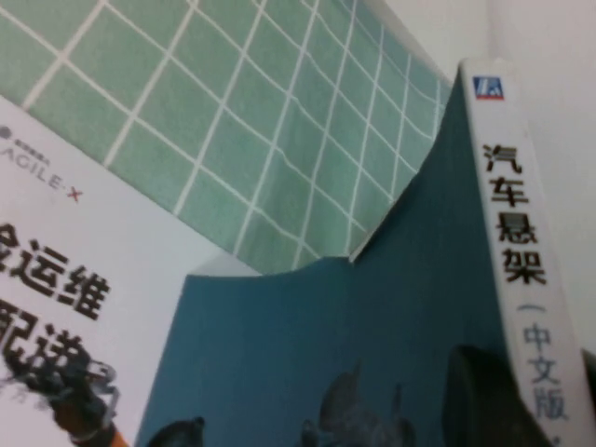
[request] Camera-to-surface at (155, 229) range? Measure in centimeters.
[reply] 23.2 centimetres
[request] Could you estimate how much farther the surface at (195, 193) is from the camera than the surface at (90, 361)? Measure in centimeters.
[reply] 6.0 centimetres
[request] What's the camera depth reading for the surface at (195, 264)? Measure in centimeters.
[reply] 24.1 centimetres
